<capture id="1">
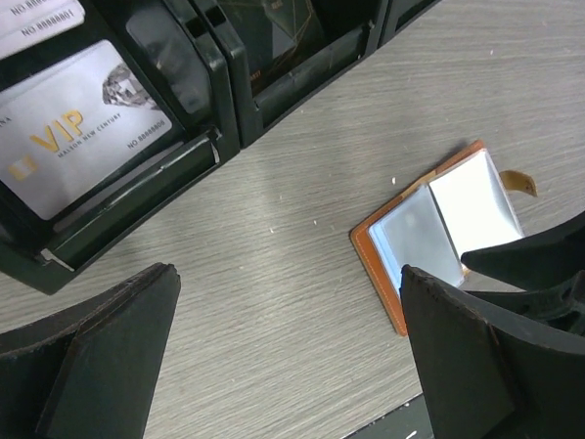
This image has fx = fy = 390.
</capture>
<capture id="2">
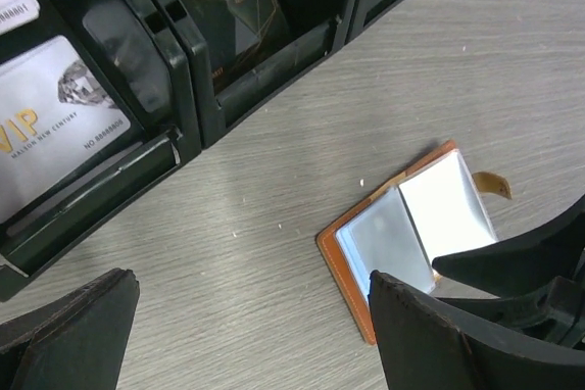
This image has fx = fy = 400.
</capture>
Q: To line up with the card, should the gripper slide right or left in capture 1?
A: left
